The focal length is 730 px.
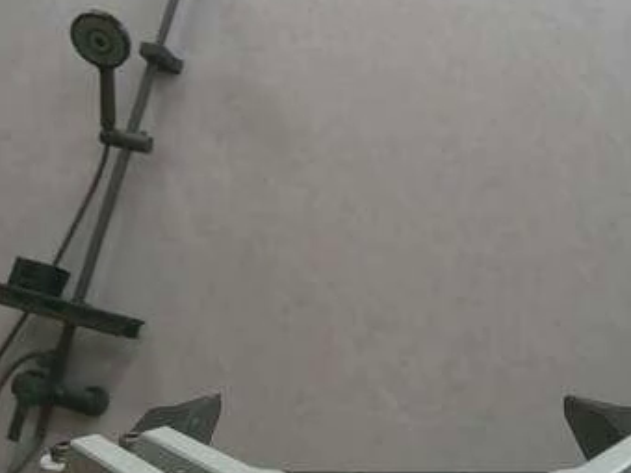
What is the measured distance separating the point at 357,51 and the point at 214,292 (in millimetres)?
588

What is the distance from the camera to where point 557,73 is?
1.45m

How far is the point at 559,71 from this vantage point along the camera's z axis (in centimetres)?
145.3

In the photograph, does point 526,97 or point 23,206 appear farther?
point 23,206

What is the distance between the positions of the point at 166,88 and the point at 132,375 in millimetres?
620

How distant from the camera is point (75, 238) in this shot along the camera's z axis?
5.193 ft

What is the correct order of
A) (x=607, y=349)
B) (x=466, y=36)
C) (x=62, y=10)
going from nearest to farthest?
(x=607, y=349) < (x=466, y=36) < (x=62, y=10)

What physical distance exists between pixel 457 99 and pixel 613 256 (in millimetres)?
442

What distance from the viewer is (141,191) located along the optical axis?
1.58 meters

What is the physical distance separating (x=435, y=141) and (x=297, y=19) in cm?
41.0

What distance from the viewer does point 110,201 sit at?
152.4 centimetres

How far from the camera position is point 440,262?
4.682 ft

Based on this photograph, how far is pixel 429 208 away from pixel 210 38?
617mm

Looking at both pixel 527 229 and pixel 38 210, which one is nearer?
pixel 527 229

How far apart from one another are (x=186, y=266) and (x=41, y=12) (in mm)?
708

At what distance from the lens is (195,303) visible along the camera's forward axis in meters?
1.51

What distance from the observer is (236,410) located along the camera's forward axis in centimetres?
144.9

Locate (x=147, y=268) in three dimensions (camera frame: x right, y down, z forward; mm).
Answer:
(-348, 66, 1543)

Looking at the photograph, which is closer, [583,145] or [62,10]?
[583,145]

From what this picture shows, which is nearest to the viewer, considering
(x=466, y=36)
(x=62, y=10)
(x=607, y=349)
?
(x=607, y=349)

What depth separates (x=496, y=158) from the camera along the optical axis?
1445 millimetres

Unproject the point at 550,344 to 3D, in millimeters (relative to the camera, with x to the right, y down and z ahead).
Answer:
(446, 205, 1359)

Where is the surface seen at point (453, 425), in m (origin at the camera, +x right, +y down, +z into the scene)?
(0.263, 0.359, 1.365)
